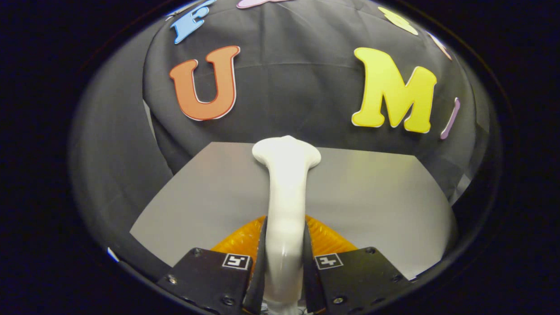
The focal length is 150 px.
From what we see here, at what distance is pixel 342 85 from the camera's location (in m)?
0.34

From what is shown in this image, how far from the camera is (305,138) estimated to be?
470mm

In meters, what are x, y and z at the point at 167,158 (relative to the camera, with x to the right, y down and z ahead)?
(-0.489, 0.004, 0.487)

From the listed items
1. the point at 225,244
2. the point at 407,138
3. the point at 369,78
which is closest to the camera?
the point at 225,244

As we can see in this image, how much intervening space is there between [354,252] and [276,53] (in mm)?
474

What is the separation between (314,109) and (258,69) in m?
0.22

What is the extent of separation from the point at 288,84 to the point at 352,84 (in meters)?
0.19

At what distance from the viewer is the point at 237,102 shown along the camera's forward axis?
40.3cm

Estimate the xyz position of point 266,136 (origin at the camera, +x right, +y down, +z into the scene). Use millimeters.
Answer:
(-46, -79, 479)

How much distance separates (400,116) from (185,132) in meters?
0.77

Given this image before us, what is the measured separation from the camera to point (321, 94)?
0.37m

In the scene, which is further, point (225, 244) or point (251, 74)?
point (251, 74)

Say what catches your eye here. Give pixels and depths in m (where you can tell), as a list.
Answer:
- white garment steamer [286,194]
- grey table [381,194]
- black cloth wall [300,95]: 0.379 m

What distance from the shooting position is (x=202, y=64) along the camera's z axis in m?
0.31

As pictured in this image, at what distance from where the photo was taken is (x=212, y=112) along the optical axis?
41.8cm

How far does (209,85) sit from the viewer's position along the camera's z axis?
0.36m

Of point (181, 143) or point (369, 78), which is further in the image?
point (181, 143)

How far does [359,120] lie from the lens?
39.5cm
